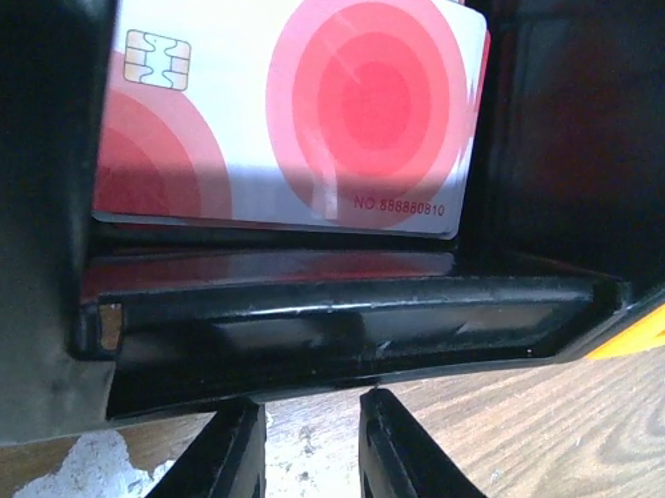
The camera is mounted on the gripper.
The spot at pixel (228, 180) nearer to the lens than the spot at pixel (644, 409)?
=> Yes.
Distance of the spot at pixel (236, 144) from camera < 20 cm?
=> Yes.
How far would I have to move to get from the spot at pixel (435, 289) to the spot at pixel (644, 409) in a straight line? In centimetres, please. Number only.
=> 16.0
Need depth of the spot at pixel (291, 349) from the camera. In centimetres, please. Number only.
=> 7.7
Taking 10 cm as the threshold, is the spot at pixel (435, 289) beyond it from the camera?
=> No.
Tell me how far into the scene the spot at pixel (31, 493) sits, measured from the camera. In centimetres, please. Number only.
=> 9.3
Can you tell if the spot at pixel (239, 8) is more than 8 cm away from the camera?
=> Yes.
